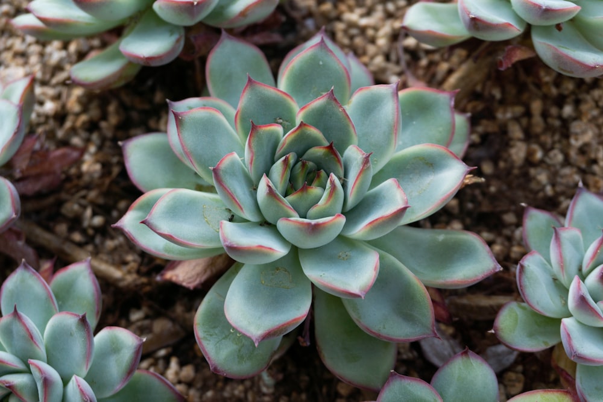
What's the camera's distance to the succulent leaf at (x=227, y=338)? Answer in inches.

11.5 in

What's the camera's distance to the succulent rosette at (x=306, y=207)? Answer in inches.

11.2 in

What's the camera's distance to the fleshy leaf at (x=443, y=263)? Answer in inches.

11.7 in

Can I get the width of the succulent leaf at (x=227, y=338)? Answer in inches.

1.1 in

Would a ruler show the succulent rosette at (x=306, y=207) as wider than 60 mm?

yes

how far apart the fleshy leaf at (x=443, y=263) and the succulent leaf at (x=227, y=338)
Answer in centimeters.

7.9 cm

